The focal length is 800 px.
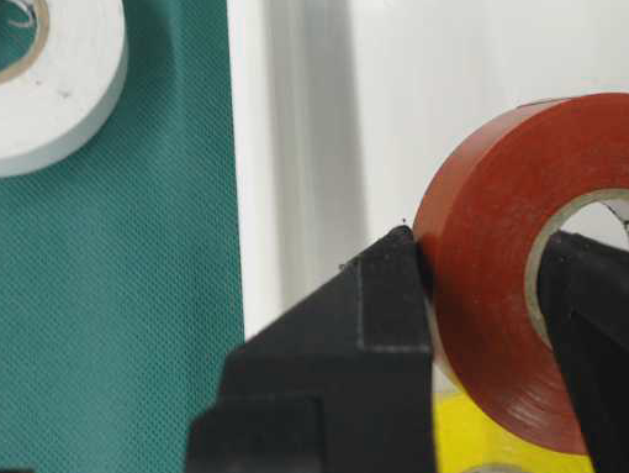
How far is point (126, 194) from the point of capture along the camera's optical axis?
0.229 metres

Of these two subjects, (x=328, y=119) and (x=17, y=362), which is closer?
(x=17, y=362)

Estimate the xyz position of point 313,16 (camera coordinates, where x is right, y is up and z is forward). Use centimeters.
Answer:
(0.0, 6.7, 24.4)

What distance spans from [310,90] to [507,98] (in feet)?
0.208

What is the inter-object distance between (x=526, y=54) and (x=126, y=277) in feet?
0.467

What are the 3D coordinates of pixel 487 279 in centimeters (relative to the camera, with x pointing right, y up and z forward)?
(3.3, -0.8, 15.1)

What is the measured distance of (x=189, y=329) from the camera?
0.742 ft

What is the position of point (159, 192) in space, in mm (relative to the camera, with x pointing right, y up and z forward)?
(-45, 13, 231)

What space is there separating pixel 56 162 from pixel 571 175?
144mm

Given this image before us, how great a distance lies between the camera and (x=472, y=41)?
253 mm

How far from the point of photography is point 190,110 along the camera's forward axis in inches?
9.30

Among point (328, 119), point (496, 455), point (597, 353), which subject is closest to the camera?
point (597, 353)

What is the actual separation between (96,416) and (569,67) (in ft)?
0.588

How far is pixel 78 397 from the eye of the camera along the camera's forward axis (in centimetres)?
21.9

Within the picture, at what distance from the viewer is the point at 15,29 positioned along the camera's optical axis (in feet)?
0.757

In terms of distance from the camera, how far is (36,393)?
0.217 meters

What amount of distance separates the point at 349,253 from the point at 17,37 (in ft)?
0.375

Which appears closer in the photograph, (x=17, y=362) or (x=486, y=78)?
(x=17, y=362)

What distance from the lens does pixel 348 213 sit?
23.6cm

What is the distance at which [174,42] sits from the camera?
239 millimetres

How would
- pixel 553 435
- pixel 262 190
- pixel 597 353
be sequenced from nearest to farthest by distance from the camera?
pixel 597 353 < pixel 553 435 < pixel 262 190

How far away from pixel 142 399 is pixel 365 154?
9.5 centimetres
